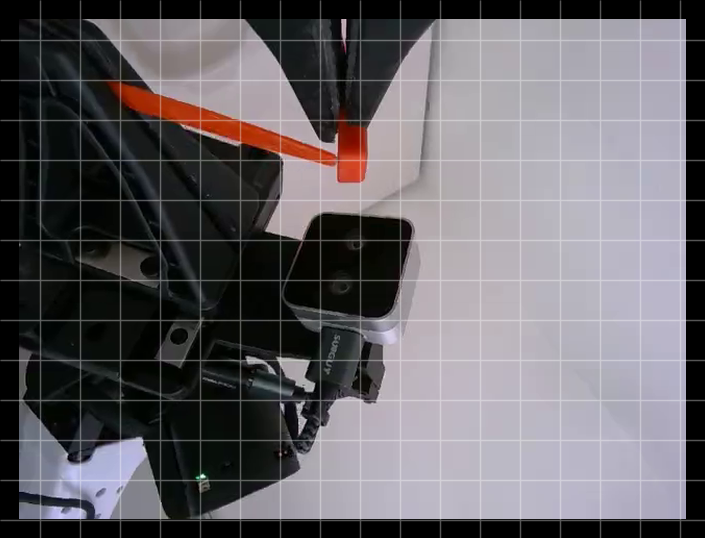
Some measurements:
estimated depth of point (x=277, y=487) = 81cm
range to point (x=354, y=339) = 14cm
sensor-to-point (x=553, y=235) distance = 68cm
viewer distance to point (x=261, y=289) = 16cm
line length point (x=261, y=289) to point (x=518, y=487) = 81cm
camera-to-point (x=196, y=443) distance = 19cm
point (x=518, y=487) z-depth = 76cm
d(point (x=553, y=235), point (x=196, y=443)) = 66cm
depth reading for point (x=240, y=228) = 14cm
